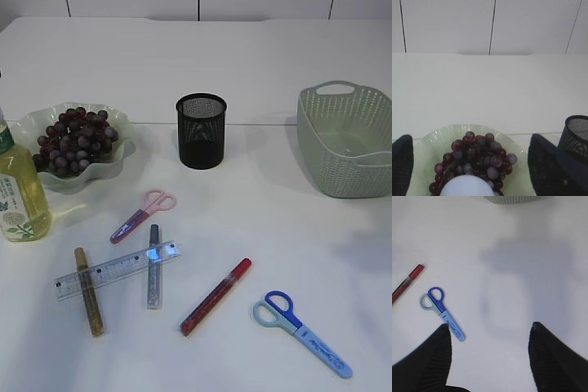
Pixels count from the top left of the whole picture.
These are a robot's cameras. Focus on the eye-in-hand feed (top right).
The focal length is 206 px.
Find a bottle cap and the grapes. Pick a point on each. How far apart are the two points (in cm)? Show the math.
Bottle cap: at (468, 189), depth ≈ 14.7 cm
Grapes: at (477, 158), depth ≈ 35.7 cm
Offset across the image ≈ 4.6 cm
Depth offset = 35.7 - 14.7 = 21.0 cm
Straight-line distance = √(offset across the image² + depth offset²) = √(4.6² + 21.0²) = 21.5 cm
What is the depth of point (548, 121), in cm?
55.6
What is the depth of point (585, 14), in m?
0.959
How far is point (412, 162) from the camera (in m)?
0.119
